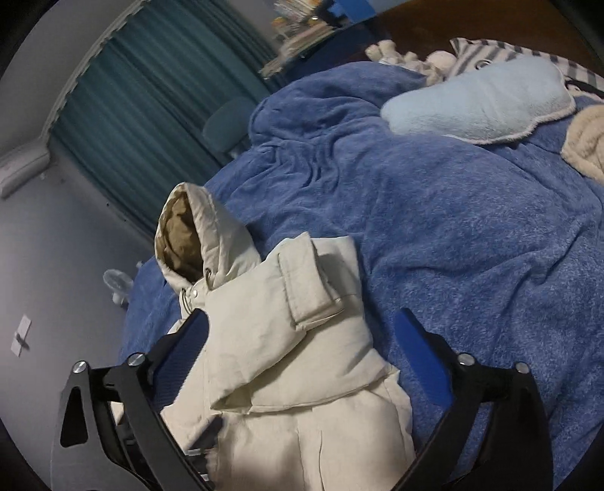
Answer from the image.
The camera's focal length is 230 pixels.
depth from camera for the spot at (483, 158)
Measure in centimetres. That's 22.6 centimetres.
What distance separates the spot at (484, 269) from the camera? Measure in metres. That's 0.175 metres.
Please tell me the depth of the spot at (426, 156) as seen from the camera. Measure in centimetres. Depth: 29.1 centimetres.
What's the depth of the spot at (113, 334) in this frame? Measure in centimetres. I'd estimate 132.4 centimetres.
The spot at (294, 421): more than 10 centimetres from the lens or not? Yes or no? yes
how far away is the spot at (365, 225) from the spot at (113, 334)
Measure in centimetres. I get 204.5 centimetres.
